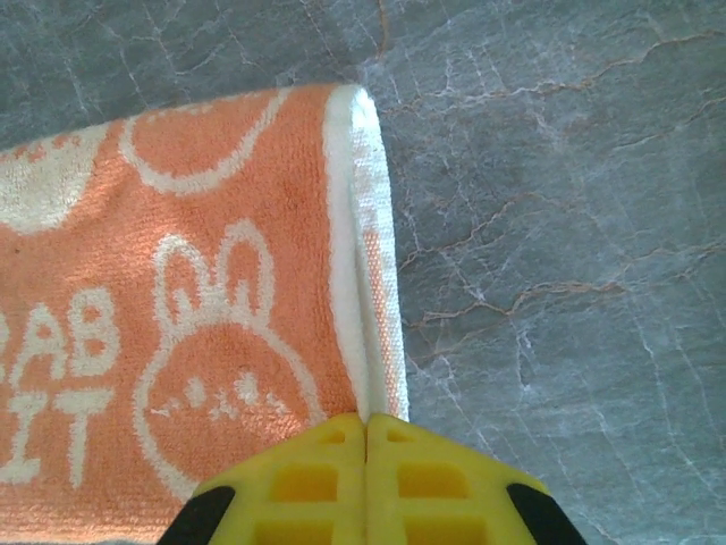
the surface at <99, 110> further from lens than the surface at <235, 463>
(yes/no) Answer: Yes
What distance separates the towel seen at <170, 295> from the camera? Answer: About 11.4 cm
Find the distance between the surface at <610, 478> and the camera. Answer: About 12.8 cm
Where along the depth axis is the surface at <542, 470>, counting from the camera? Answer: About 13.3 cm
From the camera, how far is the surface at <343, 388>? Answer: About 9.9 cm
